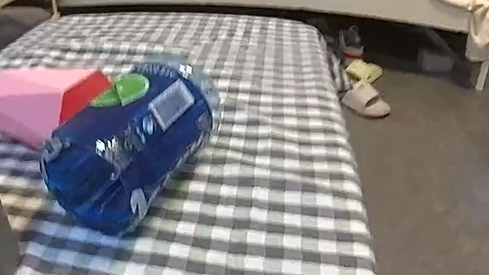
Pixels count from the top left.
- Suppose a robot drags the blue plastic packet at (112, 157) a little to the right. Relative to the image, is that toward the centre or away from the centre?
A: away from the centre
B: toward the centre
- B
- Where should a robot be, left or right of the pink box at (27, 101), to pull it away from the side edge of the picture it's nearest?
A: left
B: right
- B
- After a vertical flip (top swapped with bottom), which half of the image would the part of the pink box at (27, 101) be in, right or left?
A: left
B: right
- A
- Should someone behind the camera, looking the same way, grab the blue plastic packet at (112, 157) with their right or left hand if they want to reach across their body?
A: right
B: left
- A
